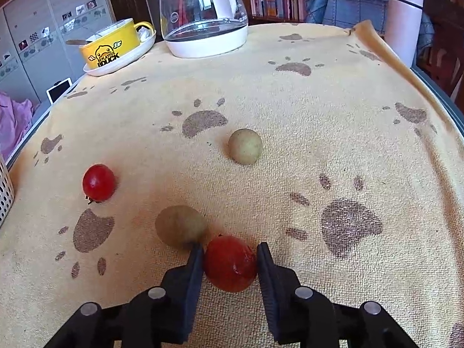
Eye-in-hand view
- With the gripper opened to 2 centimeters, will the longan fit between the fingers? Reply YES or NO.
- NO
- Which one is more distant from the lens: the towel or the longan?
- The towel, by depth.
- Roughly how far is the longan located at 180,225 from the tomato located at 231,262 in the actual scene (centimetres)?
- Estimated: 3.7 centimeters.
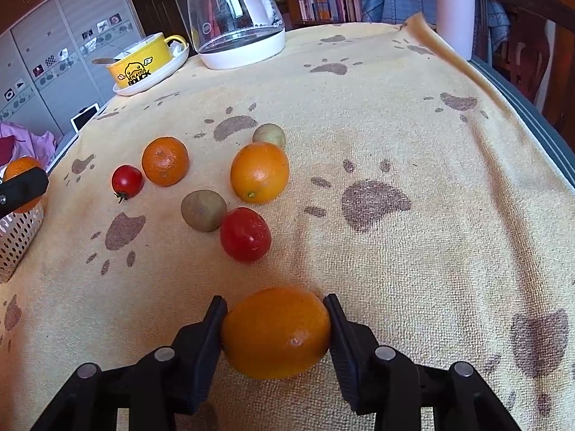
- Which one is more distant from the lens: the small red tomato located at 127,180 or the bigger red tomato located at 245,234?
- The small red tomato, by depth.
- Roughly how far is the smooth oval orange located at 276,332 from the smaller tangerine located at 165,161 in the actual scene (centimetres)?
- Estimated: 16.3 centimeters.
